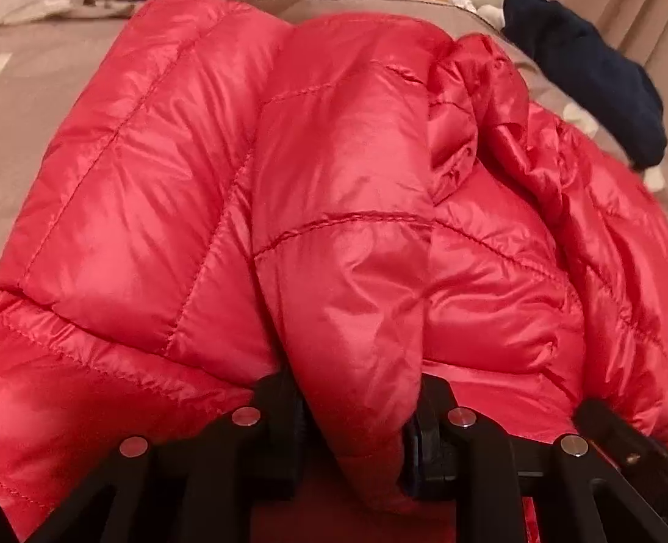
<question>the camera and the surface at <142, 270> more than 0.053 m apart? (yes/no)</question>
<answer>yes</answer>
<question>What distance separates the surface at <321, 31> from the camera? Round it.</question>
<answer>approx. 0.12 m</answer>
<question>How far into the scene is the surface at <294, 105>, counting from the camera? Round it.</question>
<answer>approx. 0.11 m</answer>
